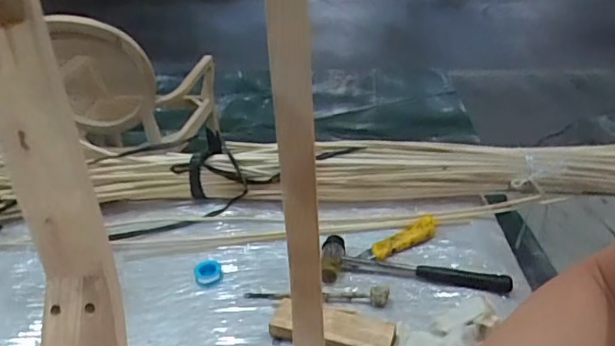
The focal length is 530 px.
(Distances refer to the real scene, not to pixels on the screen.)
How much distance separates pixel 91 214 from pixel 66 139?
68 mm

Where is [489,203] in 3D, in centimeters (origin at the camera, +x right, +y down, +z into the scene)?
(32.3, 5.4, 93.7)

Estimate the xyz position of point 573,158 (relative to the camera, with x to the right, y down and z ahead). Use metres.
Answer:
(0.470, -0.025, 0.932)

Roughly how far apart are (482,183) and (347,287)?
331mm

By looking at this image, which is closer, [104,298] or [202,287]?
[104,298]

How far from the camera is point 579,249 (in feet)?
6.444

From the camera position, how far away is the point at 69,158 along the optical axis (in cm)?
42.3

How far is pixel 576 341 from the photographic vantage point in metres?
0.376

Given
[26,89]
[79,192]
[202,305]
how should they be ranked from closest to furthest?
[26,89] < [79,192] < [202,305]

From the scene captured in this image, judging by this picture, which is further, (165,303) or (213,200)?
(213,200)

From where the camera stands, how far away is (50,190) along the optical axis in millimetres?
425

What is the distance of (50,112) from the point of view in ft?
1.309

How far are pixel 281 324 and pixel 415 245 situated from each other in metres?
0.268

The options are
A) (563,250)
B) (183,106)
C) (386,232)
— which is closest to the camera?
(386,232)

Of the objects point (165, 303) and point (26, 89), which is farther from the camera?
point (165, 303)

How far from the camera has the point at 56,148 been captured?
0.415 metres

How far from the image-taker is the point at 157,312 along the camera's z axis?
30.06 inches

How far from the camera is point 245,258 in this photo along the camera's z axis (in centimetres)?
85.4

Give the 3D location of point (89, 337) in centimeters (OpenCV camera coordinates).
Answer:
(-18.9, 14.3, 45.7)

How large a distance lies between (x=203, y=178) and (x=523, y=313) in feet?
2.185

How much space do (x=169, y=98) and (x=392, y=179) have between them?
115.2 cm

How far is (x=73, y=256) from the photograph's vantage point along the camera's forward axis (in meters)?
0.457

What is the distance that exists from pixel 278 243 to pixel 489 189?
1.270 feet
